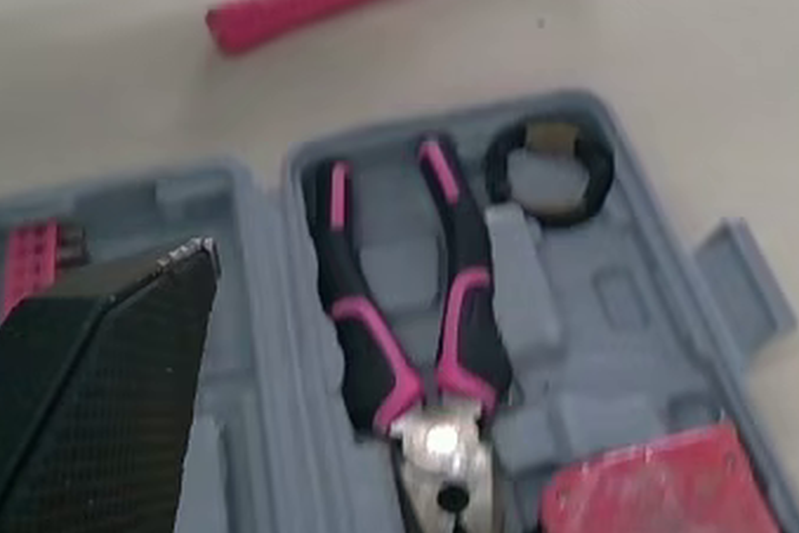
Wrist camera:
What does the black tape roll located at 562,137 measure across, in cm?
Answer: The black tape roll located at 562,137: about 4.4 cm.
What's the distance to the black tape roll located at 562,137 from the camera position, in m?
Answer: 0.332 m.
